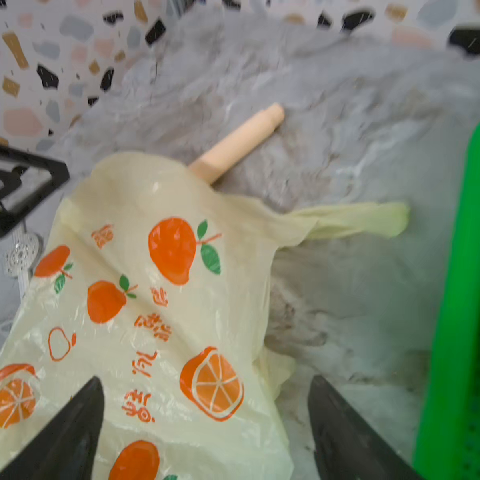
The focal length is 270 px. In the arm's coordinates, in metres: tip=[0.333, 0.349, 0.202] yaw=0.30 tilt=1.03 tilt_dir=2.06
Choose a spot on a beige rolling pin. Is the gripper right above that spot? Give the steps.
Beige rolling pin: pixel (240, 142)
Where the gripper would land: (253, 399)
Offset right in the picture ≈ 0.007 m (as if seen from straight overhead; perspective puts the point's pixel left of the landing spot)
Offset up in the picture ≈ 0.264 m
Picture right, in the arm's axes = (cos(yaw), sin(yaw)) = (cos(0.30), sin(0.30)) = (0.955, 0.296)
Picture up, in the arm's axes = (-sin(yaw), cos(yaw)) = (-0.296, 0.955)
Move = offset right · picture right + offset up · picture up = 0.007 · (0.955, 0.296) + 0.264 · (-0.296, 0.955) = (-0.071, 0.254) m
Goal = tip + move = (0.333, 0.349) + (-0.071, 0.254) = (0.262, 0.603) m
Distance to move = √((-0.071)² + 0.254²) = 0.264 m
Lined up (within 0.02 m)? 0.264 ≥ 0.02, so no
